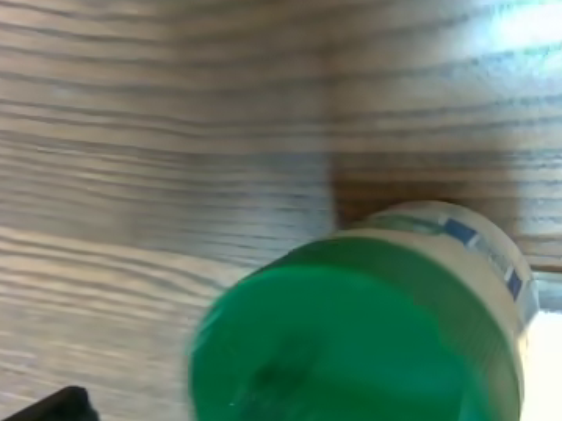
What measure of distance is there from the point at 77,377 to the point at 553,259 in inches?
8.23

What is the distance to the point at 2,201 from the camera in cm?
20.4

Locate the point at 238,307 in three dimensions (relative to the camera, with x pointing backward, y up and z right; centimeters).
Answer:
(-10.0, -1.9, -0.8)

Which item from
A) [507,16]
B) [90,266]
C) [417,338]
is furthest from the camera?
[90,266]

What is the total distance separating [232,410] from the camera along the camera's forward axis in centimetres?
10.7

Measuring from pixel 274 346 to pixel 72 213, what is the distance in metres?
0.129

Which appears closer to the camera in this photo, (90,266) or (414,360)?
(414,360)

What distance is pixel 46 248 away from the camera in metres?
0.209

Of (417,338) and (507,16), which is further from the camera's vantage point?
(507,16)

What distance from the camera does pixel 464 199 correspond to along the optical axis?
0.158 m

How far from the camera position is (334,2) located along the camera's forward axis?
14.4 cm

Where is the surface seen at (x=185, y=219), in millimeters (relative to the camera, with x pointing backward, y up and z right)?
(-188, -4, -34)

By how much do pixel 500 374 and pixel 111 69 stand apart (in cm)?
14.4

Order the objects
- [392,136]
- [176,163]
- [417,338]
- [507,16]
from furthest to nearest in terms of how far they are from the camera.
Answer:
[176,163], [392,136], [507,16], [417,338]

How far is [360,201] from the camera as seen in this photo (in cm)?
16.8

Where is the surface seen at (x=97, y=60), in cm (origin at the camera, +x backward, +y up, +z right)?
(-17.0, 4.7, -5.7)

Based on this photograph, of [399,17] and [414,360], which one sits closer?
[414,360]

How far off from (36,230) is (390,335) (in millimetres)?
166

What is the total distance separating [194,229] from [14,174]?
6.9 centimetres

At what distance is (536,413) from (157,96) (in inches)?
7.25

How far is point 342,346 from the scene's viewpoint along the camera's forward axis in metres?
0.089

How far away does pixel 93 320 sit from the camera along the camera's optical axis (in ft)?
0.726

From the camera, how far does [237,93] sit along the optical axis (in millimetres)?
163
